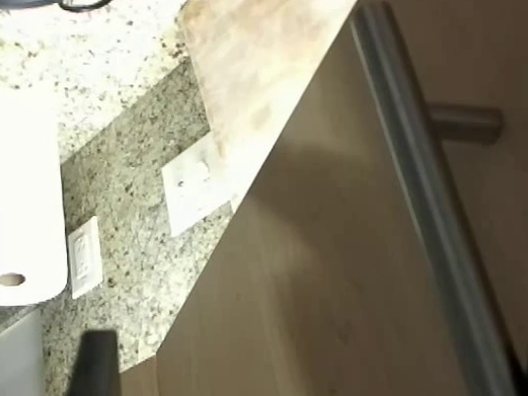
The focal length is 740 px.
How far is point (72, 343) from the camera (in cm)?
115.1
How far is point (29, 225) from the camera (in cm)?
102.3
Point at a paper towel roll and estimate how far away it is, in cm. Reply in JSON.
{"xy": [12, 260], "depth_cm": 100.2}
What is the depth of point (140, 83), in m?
1.141
